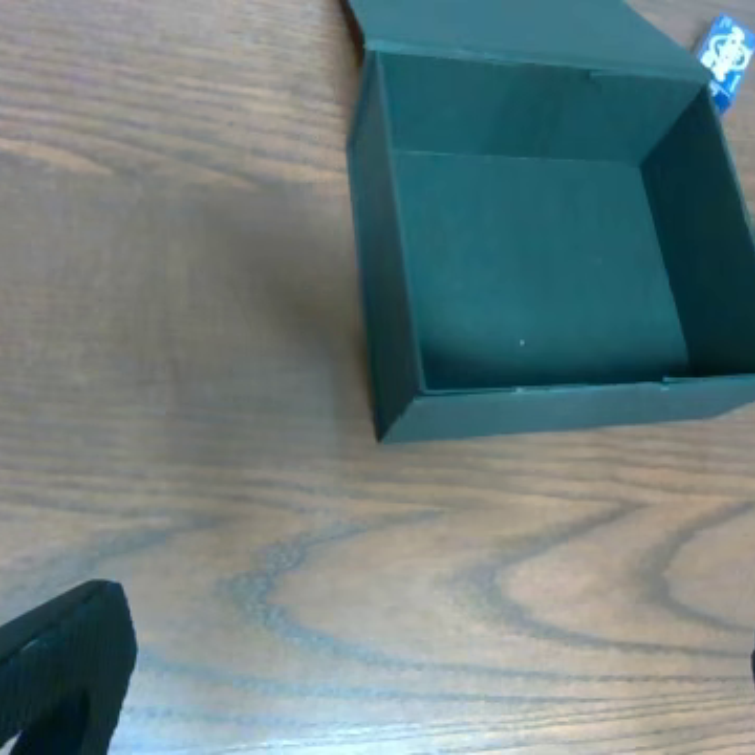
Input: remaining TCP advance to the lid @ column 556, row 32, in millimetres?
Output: 367
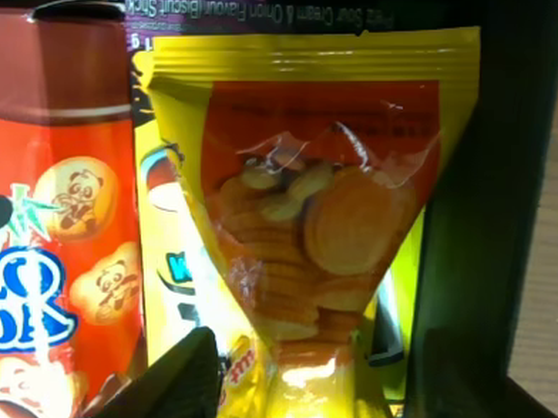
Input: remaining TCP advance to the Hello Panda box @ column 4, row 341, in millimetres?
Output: 14
